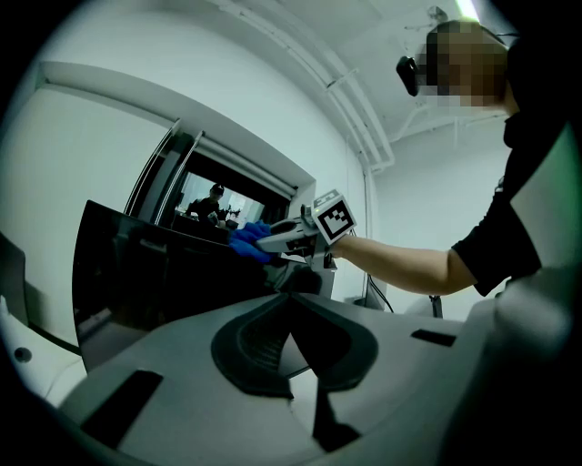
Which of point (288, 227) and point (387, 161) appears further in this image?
point (387, 161)

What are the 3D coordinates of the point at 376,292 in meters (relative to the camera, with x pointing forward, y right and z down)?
(0.921, 0.685, 0.513)

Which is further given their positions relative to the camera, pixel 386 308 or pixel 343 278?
pixel 386 308

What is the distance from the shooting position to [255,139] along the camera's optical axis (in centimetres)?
61.2

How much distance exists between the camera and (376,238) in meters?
1.51

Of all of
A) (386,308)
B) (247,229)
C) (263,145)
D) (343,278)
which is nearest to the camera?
(247,229)

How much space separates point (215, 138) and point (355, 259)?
2.726ft

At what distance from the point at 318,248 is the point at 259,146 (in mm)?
652

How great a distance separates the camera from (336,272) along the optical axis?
93.7cm

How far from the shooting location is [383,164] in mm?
1586

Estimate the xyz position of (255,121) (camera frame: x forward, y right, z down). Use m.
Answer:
(0.593, -0.178, -0.552)

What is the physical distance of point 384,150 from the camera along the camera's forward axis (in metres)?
1.67

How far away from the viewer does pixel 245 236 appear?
0.25 m

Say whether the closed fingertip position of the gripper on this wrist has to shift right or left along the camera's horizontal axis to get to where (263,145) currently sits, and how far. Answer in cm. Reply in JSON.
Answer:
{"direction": "left", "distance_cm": 14.5}

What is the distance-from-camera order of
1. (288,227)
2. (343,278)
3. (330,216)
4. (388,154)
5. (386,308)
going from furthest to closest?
(388,154), (386,308), (343,278), (288,227), (330,216)

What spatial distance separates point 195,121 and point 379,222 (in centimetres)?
213.3

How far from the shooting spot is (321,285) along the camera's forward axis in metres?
0.39

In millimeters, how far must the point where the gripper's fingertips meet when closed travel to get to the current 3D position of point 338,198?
169

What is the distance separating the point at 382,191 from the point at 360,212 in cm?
77.2

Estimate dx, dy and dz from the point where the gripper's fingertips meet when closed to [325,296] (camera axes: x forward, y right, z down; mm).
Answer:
(290, 105, 163)

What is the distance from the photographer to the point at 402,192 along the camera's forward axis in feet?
5.11

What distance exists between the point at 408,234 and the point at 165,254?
207.8 cm

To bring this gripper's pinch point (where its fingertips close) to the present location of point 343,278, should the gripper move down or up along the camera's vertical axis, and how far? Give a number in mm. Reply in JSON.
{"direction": "down", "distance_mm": 347}

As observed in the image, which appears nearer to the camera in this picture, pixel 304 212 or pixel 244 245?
pixel 244 245

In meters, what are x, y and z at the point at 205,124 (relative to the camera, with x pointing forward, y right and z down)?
(0.511, -0.408, -0.508)

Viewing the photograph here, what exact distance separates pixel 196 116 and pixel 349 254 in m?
0.83

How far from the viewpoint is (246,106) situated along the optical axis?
1.858 feet
